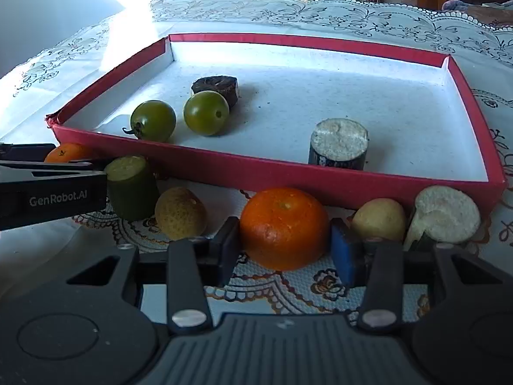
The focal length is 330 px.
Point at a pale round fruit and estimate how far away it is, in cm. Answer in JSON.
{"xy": [379, 220], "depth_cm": 14.9}
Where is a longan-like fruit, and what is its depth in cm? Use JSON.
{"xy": [181, 211], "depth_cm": 15.7}
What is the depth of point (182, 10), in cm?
59.9
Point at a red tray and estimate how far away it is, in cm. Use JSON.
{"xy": [251, 171], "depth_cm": 17.8}
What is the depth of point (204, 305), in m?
0.062
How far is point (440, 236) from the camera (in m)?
0.129
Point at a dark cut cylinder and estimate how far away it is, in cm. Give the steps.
Position in the image: (338, 143)
Edge pixels: (310, 139), (368, 146)
Size in the image = √((368 − 310)² + (146 − 139)²) = 58 px
Real size ≈ 3.3 cm
Depth = focal length × real size / size in the image = 330 × 3.3 / 58 = 18.8 cm
